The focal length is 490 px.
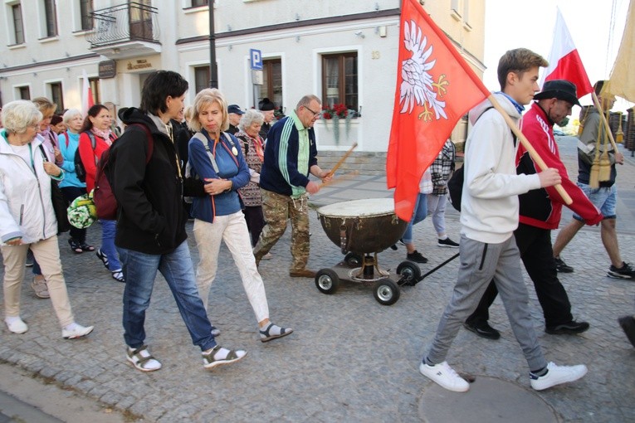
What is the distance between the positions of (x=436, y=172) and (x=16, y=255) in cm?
452

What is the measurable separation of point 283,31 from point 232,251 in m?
13.1

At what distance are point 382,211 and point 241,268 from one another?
144 cm

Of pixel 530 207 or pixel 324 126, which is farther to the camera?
pixel 324 126

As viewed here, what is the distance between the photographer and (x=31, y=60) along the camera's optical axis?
73.6ft

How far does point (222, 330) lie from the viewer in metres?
4.02

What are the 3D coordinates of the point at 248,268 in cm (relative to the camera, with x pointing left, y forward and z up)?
(52, 371, -43)

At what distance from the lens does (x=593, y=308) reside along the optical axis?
4238 mm

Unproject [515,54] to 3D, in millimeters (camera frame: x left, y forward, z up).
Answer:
(-1153, 2877, 918)

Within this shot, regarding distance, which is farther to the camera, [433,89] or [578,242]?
[578,242]

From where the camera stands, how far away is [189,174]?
3.73 meters

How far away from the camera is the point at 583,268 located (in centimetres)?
533

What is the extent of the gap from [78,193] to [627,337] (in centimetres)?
591

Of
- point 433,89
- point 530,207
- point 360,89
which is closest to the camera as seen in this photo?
point 433,89

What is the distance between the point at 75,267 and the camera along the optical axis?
5.88m

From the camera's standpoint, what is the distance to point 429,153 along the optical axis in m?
2.91

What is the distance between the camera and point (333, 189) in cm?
1139

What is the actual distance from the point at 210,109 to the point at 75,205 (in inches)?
51.8

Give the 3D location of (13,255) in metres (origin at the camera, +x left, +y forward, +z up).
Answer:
(2.41, 3.90, -0.35)

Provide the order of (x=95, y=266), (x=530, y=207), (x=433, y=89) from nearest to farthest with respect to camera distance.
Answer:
1. (x=433, y=89)
2. (x=530, y=207)
3. (x=95, y=266)

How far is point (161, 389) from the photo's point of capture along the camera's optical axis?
10.4 feet

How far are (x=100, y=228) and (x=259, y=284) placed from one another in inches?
204

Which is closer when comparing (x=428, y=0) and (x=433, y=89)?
(x=433, y=89)
